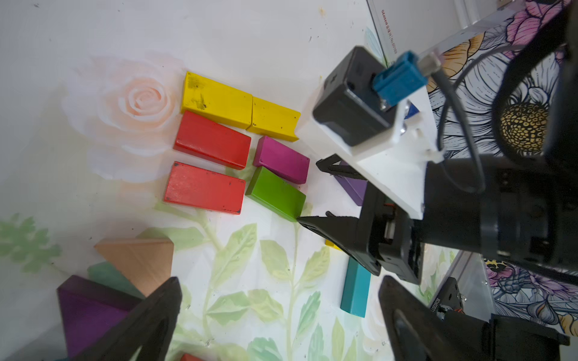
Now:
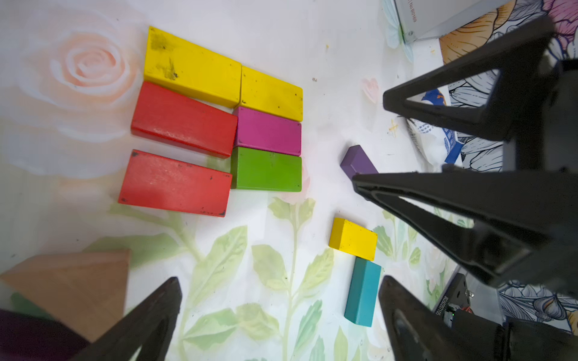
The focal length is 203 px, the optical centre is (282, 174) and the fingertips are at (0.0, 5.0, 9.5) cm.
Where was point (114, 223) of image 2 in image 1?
[158, 217]
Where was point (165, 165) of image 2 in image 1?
[196, 173]
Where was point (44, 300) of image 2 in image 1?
[120, 265]
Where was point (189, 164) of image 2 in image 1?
[214, 172]
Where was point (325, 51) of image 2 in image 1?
[318, 82]
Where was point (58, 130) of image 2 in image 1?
[121, 147]
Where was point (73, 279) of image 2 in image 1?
[139, 253]
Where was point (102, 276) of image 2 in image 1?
[157, 252]
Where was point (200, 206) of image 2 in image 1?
[222, 205]
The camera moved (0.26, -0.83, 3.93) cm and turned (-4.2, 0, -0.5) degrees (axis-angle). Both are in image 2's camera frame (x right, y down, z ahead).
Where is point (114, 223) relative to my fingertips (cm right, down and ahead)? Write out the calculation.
Match in image 1: (158, 217)
Lens distortion: small
Corrected for the turn = (158, 217) rotated by (4.2, 0, 0.5) degrees = (159, 201)
Parallax in x = 159 − 114 = 45 px
Pixels from centre = 159 − 282 = -123 px
Depth = (focal length × move right − pixels from centre × move ahead) / parallax = (203 × 0.26 − (-123) × 3.93) / 45 = (52.78 − (-483.39)) / 45 = 536.17 / 45 = 11.9 cm
Right of the camera ≈ -9.9 cm
Down from the camera ≈ 2.7 cm
From the fingertips = (right, down, depth) − fingertips = (-9.9, 2.7, 11.9) − (0.0, 5.0, 9.5) = (-9.9, -2.3, 2.4) cm
Between the fingers? no
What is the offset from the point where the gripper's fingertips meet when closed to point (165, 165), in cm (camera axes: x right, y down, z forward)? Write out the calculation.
Match in image 1: (196, 173)
Lens distortion: small
Corrected for the turn = (196, 173) rotated by (4.2, 0, 0.5) degrees = (196, 157)
Parallax in x = 196 − 165 = 31 px
Pixels from centre = 196 − 282 = -86 px
Depth = (focal length × move right − pixels from centre × move ahead) / parallax = (203 × 0.26 − (-86) × 3.93) / 31 = (52.78 − (-337.98)) / 31 = 390.76 / 31 = 12.6 cm
Right of the camera = (x − centre x) × depth / focal length = (165 − 282) × 12.6 / 203 = -7.3 cm
Down from the camera = (y − centre y) × depth / focal length = (165 − 174) × 12.6 / 203 = -0.6 cm
From the fingertips = (right, down, depth) − fingertips = (-7.3, -0.6, 12.6) − (0.0, 5.0, 9.5) = (-7.3, -5.6, 3.1) cm
Between the fingers? no
